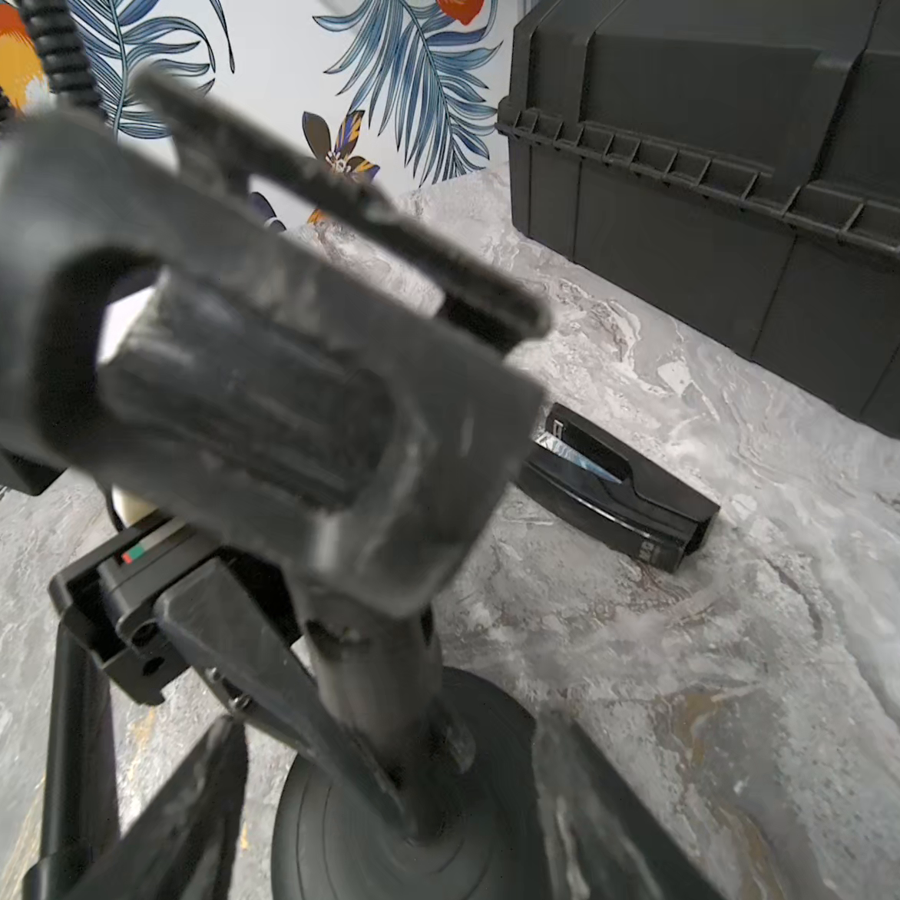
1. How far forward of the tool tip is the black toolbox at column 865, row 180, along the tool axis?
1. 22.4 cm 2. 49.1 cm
1.
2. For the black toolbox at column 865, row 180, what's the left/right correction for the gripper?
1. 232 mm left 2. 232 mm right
2.
